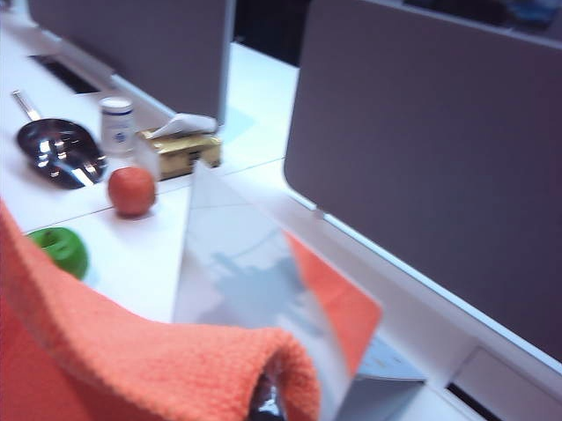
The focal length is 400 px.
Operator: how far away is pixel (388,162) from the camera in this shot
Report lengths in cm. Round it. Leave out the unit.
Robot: 56
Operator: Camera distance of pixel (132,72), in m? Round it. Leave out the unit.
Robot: 1.05
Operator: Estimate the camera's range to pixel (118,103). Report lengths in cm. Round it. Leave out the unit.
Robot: 76
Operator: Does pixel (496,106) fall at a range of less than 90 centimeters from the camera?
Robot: yes
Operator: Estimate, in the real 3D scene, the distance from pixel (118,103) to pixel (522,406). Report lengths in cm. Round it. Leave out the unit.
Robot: 78
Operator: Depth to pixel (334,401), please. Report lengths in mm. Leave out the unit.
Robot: 240
